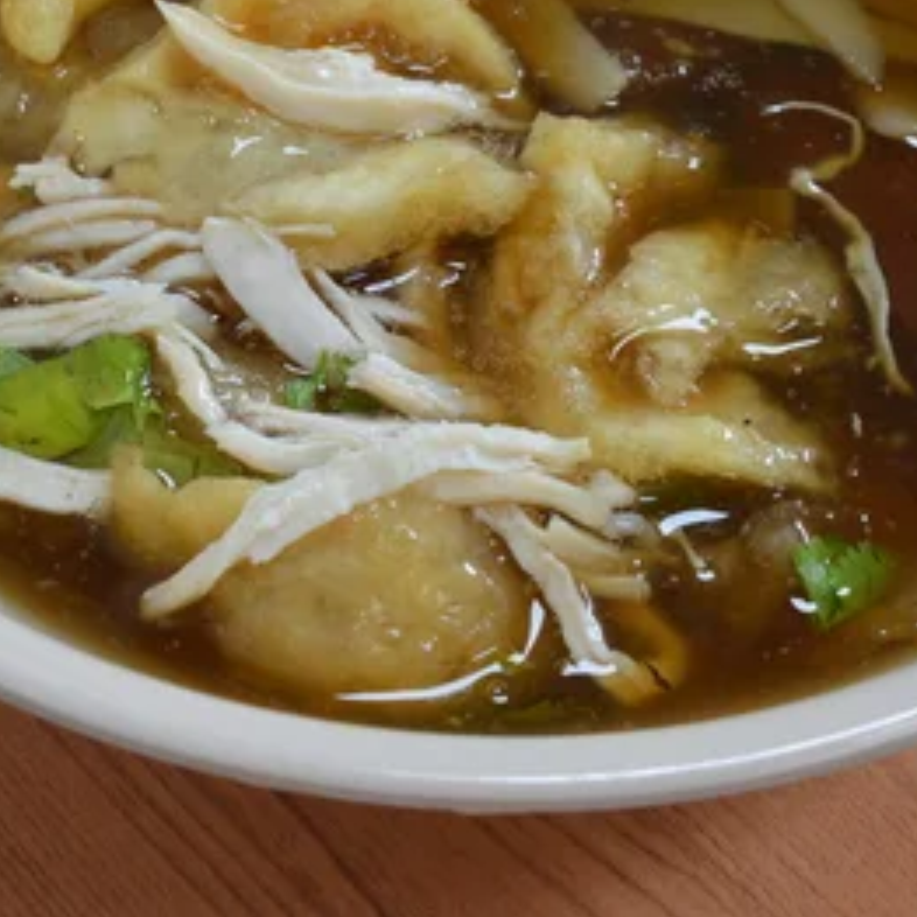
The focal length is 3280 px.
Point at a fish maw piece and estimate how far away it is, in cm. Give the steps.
Pixel: (372, 603)
Opposite edges: (211, 631), (519, 582)
Apparent size = sqrt((519 - 211)**2 + (631 - 582)**2) = 312 px
True size ~ 2.9 cm
Depth = focal length * true size / apparent size = 3280 * 2.9 / 312 = 30.5 cm
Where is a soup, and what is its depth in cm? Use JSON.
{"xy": [509, 145], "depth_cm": 34.4}
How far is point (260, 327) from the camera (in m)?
0.33
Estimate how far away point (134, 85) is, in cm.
34.2
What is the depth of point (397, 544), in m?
0.31
